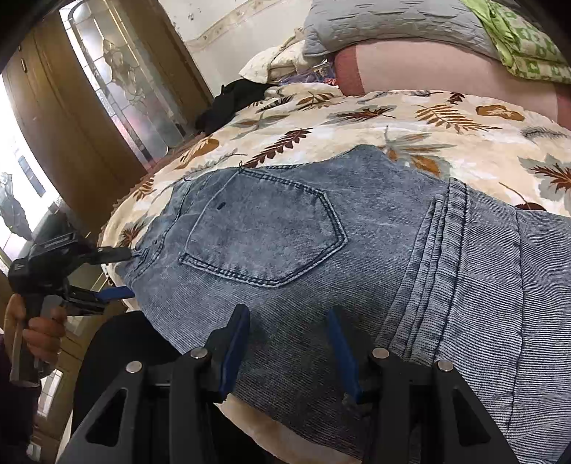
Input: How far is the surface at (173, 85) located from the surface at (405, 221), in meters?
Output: 1.365 meters
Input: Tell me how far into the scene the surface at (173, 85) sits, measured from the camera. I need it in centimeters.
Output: 96.2 centimeters
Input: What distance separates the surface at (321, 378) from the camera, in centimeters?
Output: 9.7 centimeters
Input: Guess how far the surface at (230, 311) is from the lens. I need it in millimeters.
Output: 142 millimeters
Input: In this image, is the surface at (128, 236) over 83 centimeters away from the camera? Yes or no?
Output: no
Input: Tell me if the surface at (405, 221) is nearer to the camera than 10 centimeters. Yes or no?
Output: no
